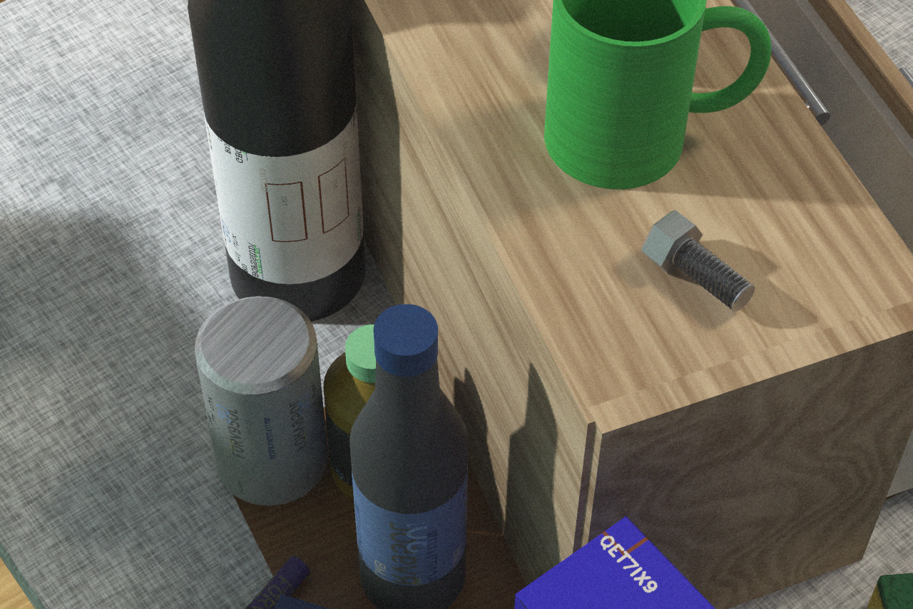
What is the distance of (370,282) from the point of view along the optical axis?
43.88 inches

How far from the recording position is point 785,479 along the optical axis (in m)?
0.874

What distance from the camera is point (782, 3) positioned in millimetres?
1167

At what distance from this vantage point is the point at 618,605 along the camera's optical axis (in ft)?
2.407

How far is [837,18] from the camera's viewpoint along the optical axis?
3.667ft

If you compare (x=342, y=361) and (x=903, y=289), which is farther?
(x=342, y=361)

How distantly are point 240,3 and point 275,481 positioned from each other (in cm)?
27.2

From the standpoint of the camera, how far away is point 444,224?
91.8 centimetres

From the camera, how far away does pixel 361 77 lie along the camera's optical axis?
3.290 feet

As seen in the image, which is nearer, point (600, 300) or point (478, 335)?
point (600, 300)

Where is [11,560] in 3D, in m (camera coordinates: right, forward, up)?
(-0.255, 0.990, -0.146)

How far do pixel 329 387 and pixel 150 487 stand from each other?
141mm

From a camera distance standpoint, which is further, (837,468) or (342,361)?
(342,361)

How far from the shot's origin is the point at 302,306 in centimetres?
108.1

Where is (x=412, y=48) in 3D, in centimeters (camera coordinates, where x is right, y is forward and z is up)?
(-2.3, 91.7, 13.6)

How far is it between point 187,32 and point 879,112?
0.496 m

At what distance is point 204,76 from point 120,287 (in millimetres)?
212

